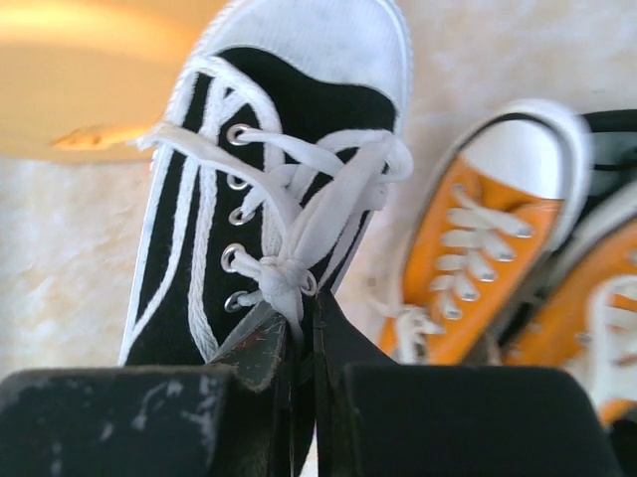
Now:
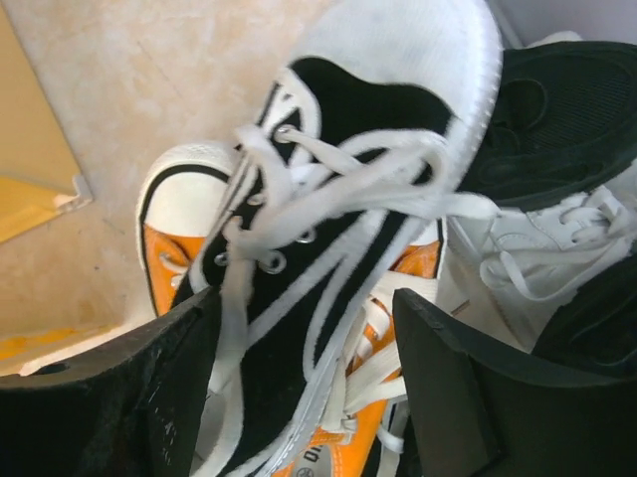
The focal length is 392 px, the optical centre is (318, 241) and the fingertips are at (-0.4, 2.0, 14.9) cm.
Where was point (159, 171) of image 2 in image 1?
[506, 113]
